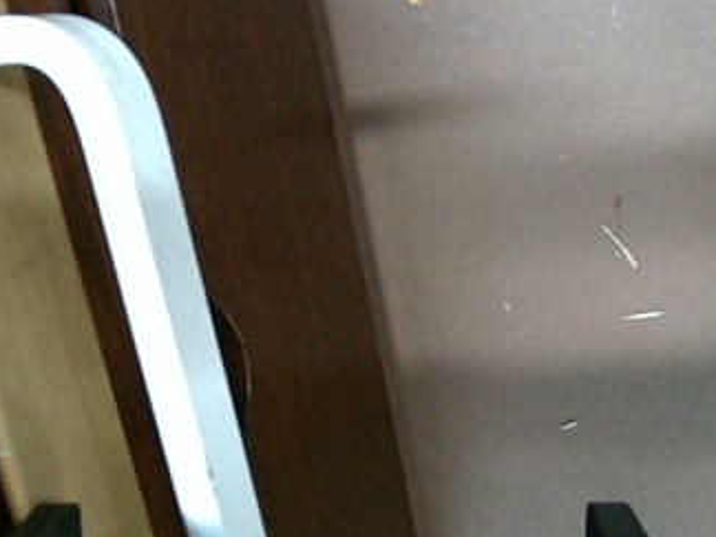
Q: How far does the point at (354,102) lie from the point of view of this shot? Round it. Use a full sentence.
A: The camera is separated from the point at (354,102) by 0.28 m.
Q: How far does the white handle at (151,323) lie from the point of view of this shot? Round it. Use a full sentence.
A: The camera is separated from the white handle at (151,323) by 0.14 m.
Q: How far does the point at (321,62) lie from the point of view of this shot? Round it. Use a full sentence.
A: The camera is separated from the point at (321,62) by 0.28 m.
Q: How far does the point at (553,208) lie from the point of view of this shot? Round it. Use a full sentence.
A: The camera is separated from the point at (553,208) by 0.27 m.
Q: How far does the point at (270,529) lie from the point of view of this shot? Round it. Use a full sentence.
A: The camera is separated from the point at (270,529) by 0.21 m.
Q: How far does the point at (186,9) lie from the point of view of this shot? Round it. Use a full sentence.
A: The camera is separated from the point at (186,9) by 0.20 m.
